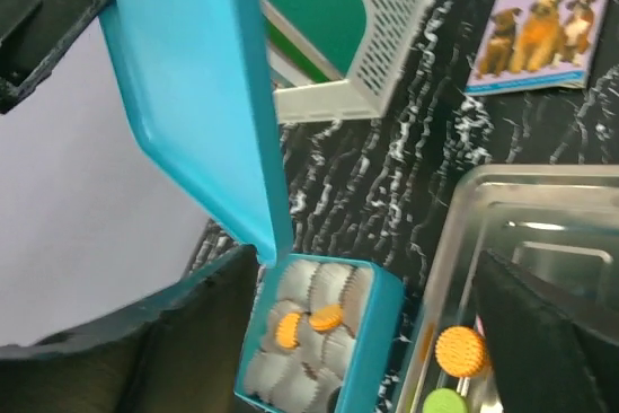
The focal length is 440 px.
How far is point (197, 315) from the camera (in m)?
0.092
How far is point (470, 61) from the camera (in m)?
0.618
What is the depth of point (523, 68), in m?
0.545
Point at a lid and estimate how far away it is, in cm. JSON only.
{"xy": [182, 26], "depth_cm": 19.9}
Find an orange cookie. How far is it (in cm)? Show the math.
Pixel: (329, 315)
Endpoints: (312, 325), (342, 310)
Apparent size = √((342 − 312)² + (325 − 310)²) = 34 px
Physical size ≈ 4.1 cm
Distance from the camera = focal length × physical size ÷ apparent size = 440 × 4.1 ÷ 34 = 53.1 cm
